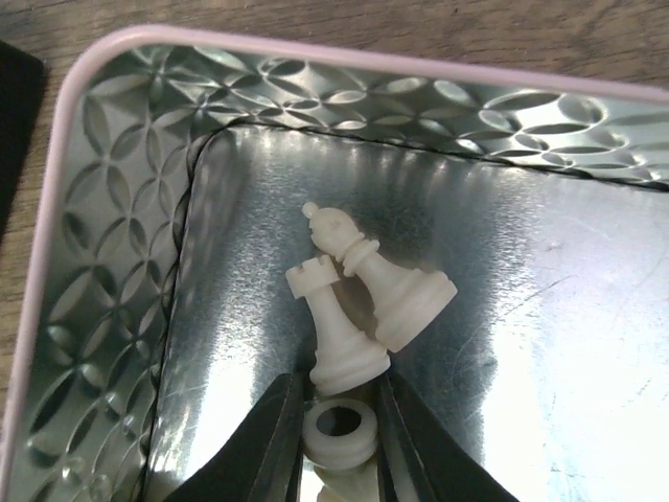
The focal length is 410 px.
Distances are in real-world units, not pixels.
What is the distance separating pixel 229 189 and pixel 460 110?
0.191 ft

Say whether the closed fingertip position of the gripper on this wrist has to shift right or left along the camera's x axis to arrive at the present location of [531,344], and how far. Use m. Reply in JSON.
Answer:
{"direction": "right", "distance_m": 0.046}

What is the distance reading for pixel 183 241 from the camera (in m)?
0.101

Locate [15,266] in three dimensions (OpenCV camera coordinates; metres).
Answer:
(-0.086, 0.004, 0.109)

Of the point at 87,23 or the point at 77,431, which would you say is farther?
the point at 87,23

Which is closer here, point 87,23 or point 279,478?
point 279,478

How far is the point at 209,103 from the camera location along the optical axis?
81 mm

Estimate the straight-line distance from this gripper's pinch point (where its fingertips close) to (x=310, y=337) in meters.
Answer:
0.016

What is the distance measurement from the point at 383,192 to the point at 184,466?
3.35 inches

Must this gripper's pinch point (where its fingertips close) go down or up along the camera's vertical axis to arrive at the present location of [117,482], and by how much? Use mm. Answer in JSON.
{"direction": "down", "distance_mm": 17}

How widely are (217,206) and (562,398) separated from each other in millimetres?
95

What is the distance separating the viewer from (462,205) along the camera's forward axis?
96 mm

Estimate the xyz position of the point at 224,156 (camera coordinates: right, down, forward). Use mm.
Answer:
(-26, -23, 99)

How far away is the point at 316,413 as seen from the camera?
9.3cm

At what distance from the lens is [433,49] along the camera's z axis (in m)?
0.099

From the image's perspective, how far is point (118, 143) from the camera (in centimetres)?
6.6

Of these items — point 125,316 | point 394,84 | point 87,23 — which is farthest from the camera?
point 87,23

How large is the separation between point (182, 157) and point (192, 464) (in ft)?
0.250

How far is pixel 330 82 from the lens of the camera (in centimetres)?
6.1

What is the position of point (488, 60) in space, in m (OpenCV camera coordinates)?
(0.038, -0.046, 0.098)

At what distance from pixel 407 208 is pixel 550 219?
33 millimetres

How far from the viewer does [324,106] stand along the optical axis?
0.243 ft

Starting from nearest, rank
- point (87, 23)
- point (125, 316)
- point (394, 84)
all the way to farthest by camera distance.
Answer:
1. point (394, 84)
2. point (125, 316)
3. point (87, 23)

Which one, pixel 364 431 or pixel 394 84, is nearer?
pixel 394 84

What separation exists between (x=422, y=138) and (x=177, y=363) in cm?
8.0

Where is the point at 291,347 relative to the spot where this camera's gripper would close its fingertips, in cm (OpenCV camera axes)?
(-1.2, -1.1, 0.5)

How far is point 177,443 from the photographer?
103mm
